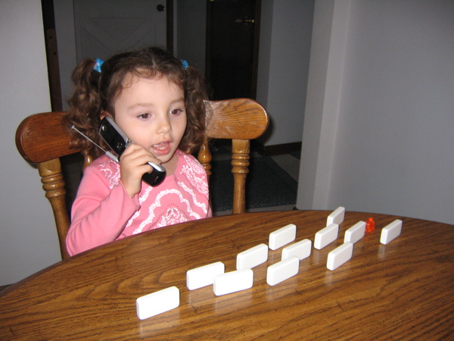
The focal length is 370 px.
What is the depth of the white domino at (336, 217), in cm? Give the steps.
Edge pixels: (339, 206), (339, 224)
Physical size ~ 3.7 cm
Apparent size = 224 - 206 = 18 px
Distance from the camera = focal length * physical size / apparent size = 370 * 3.7 / 18 = 76.1 cm
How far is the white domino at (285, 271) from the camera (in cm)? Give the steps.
Edge pixels: (266, 278), (299, 262)
Physical size ~ 5.6 cm
Apparent size = sqrt((299 - 266)**2 + (278 - 262)**2) = 37 px
Distance from the camera = focal length * physical size / apparent size = 370 * 5.6 / 37 = 56.0 cm
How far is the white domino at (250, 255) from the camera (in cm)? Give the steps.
Edge pixels: (236, 265), (268, 250)
Physical size ~ 5.7 cm
Apparent size = sqrt((268 - 236)**2 + (265 - 250)**2) = 35 px
Distance from the camera = focal length * physical size / apparent size = 370 * 5.7 / 35 = 60.3 cm
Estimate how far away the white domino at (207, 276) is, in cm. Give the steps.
Edge pixels: (186, 281), (224, 270)
Physical size ~ 5.9 cm
Apparent size = sqrt((224 - 186)**2 + (281 - 270)**2) = 40 px
Distance from the camera = focal length * physical size / apparent size = 370 * 5.9 / 40 = 54.6 cm
